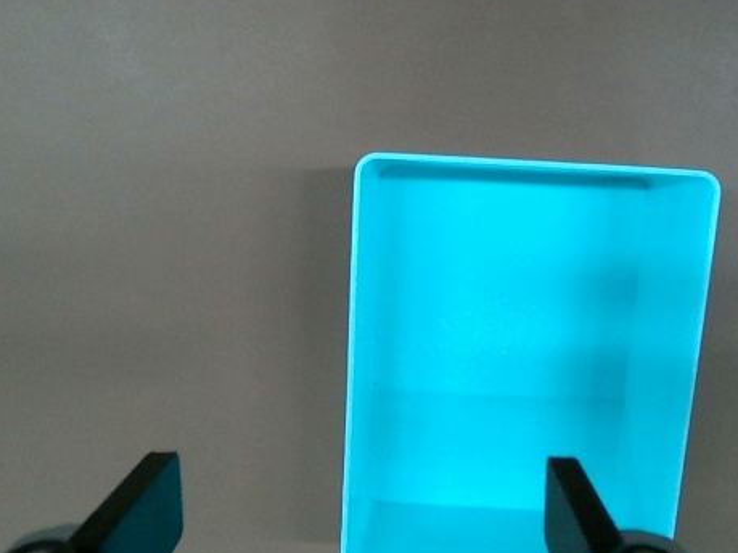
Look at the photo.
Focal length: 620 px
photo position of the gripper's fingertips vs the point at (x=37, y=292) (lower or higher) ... lower
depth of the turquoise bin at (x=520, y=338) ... 52.5 centimetres
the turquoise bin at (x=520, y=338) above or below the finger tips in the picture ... above
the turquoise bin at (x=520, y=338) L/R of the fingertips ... right
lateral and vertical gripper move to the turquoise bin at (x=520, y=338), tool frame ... right by 10.6 centimetres, then down by 6.2 centimetres
